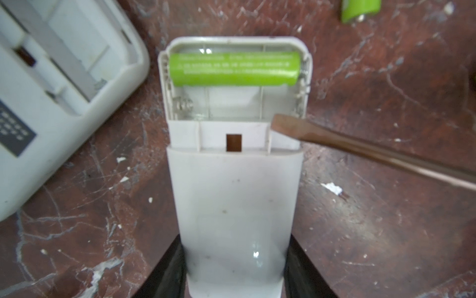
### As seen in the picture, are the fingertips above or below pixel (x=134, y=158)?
The fingertips appear below pixel (x=134, y=158) in the picture.

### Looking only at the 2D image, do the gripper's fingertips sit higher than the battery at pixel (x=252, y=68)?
No.

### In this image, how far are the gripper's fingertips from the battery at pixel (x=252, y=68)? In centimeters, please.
The battery at pixel (x=252, y=68) is 8.5cm away.

